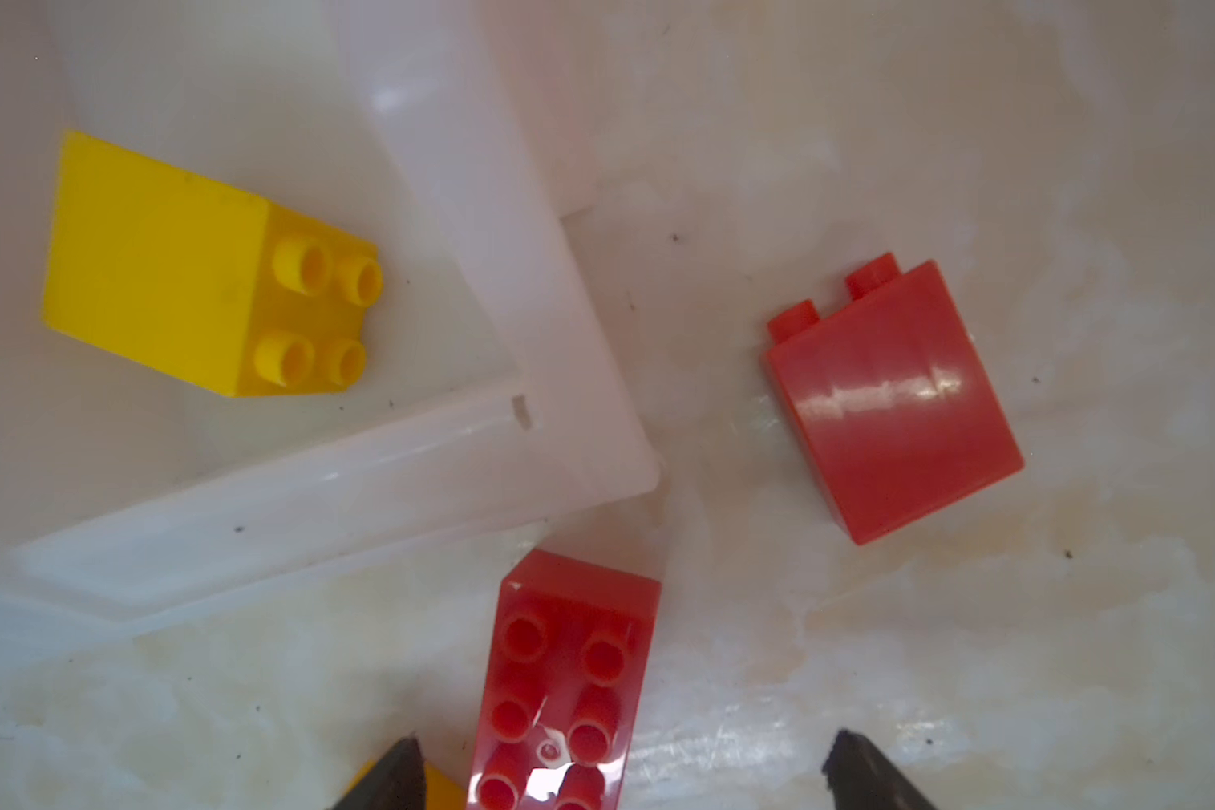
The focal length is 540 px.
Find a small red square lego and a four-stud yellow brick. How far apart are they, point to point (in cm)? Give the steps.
Small red square lego: at (879, 378), depth ≈ 9.7 cm
Four-stud yellow brick: at (200, 282), depth ≈ 8.9 cm
Gap across the image ≈ 11.7 cm
Depth gap = 9.7 − 8.9 = 0.8 cm
Straight-line distance = √(gap across the image² + depth gap²) = √(11.7² + 0.8²) = 11.7 cm
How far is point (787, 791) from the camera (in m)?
0.125
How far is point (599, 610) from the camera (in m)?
0.106
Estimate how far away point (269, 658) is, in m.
0.139
